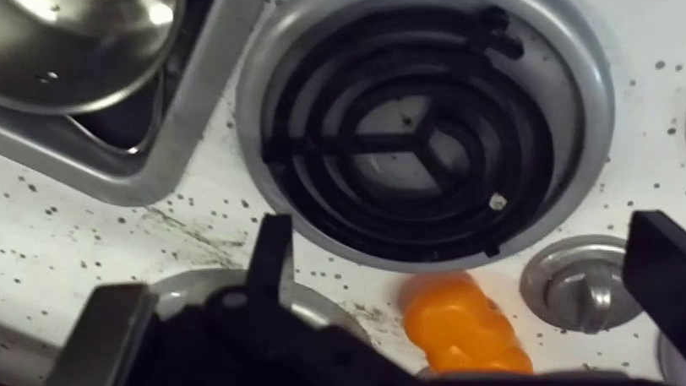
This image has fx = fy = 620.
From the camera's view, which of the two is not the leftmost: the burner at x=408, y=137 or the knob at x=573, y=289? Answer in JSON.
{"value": "the knob"}
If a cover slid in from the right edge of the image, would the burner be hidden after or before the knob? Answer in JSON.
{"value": "after"}
